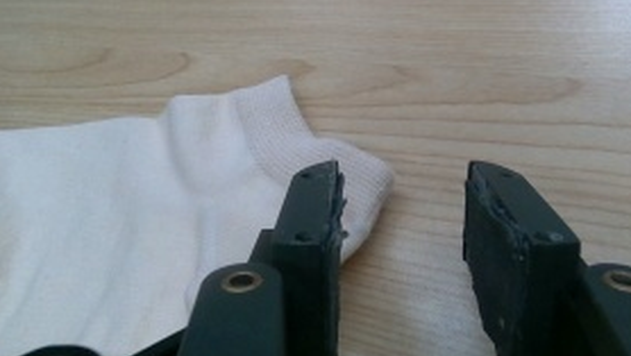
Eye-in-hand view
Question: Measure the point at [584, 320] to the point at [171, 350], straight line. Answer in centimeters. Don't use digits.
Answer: Six centimetres.

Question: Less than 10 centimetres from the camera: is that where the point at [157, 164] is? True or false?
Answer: False.

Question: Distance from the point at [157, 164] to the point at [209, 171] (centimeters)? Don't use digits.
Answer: Two centimetres.

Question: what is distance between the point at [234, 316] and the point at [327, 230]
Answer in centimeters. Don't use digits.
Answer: Two centimetres.

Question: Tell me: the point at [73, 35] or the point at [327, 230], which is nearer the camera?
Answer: The point at [327, 230].

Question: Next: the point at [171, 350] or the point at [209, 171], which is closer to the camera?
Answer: The point at [171, 350].

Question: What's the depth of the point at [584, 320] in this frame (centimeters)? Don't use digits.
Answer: Six centimetres.

